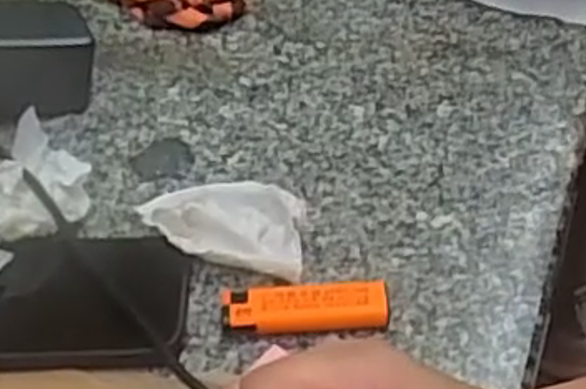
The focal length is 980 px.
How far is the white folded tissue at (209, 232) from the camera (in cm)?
52.3
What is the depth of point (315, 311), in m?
0.477
